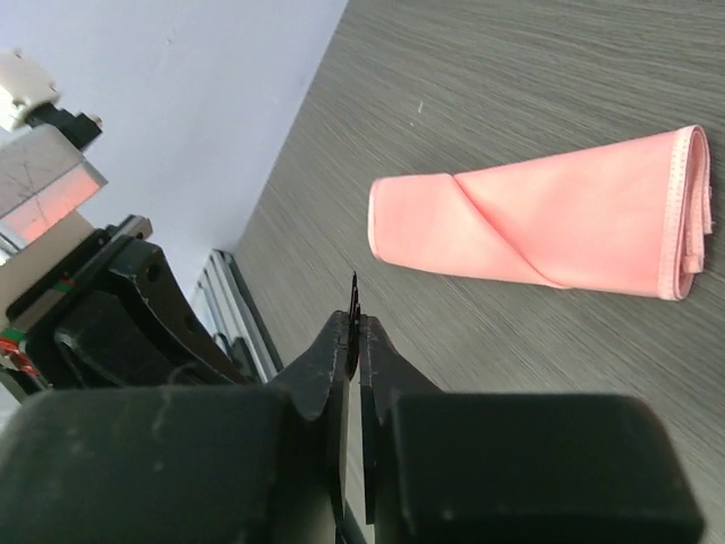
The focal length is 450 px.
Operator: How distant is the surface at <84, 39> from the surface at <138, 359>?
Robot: They're about 52.8 centimeters apart.
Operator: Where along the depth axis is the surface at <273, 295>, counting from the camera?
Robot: The surface at <273, 295> sits about 59.0 centimeters away.
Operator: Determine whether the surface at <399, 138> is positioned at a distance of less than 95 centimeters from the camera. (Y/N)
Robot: Y
